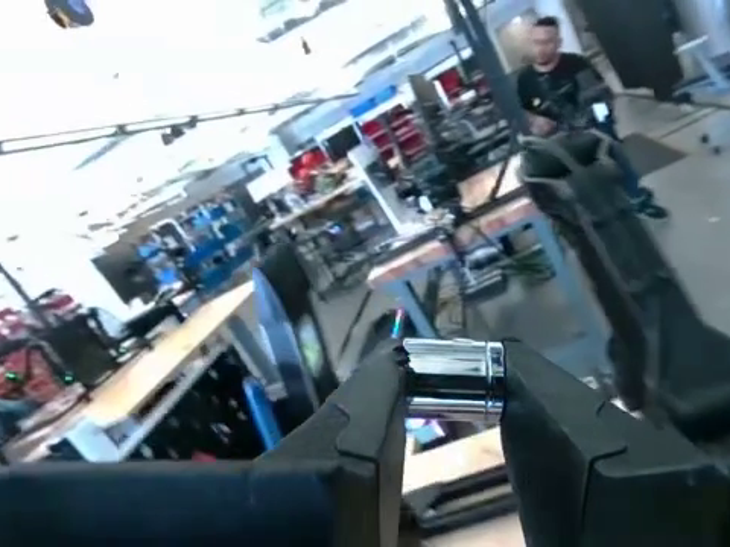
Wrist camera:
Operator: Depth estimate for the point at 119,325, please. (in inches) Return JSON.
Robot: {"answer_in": 148}
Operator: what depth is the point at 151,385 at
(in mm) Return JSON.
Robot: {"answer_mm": 2505}
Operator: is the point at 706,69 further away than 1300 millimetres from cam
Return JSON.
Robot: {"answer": true}
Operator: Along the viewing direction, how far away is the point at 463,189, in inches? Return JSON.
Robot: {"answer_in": 89}
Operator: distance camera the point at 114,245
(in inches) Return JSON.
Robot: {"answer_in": 177}
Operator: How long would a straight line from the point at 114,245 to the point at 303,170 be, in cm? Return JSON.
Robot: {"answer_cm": 194}
